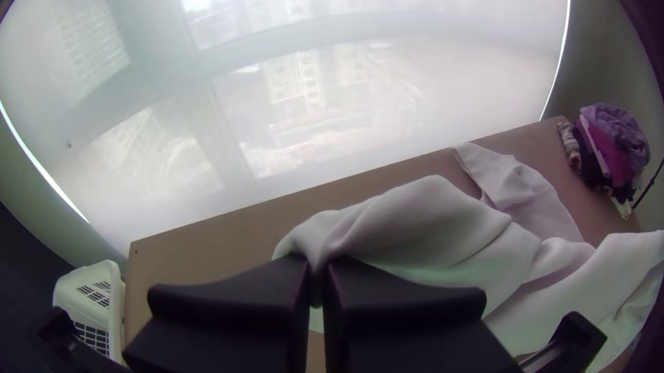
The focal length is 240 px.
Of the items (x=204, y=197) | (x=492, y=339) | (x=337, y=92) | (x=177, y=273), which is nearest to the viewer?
(x=492, y=339)

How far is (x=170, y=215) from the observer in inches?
25.24

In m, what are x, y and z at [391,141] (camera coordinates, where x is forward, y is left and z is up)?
(0.651, -0.218, 0.143)

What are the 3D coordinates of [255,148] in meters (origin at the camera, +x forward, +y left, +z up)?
(0.570, 0.147, 0.106)

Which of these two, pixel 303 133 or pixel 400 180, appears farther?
pixel 303 133

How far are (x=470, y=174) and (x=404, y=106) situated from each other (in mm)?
304

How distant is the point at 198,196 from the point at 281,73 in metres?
0.411

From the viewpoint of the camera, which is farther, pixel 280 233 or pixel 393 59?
pixel 393 59

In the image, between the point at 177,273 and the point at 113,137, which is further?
the point at 113,137

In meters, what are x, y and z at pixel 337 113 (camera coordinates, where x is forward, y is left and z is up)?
(0.554, -0.055, 0.187)

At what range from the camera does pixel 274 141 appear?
570 mm

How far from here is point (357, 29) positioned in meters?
0.404

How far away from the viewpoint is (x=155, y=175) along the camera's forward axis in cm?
52.8

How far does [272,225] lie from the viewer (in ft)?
1.129

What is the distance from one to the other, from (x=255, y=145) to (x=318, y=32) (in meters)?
0.303

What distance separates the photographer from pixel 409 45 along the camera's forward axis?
44.8cm

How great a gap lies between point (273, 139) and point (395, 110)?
32.6 centimetres

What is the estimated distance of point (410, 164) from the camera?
1.250 ft

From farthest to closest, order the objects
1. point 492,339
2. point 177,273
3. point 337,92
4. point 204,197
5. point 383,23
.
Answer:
point 204,197, point 337,92, point 383,23, point 177,273, point 492,339

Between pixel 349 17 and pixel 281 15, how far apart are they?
0.135m

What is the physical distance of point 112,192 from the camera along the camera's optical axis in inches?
19.95

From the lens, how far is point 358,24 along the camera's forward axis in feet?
1.294

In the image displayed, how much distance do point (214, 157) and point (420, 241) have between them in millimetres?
556
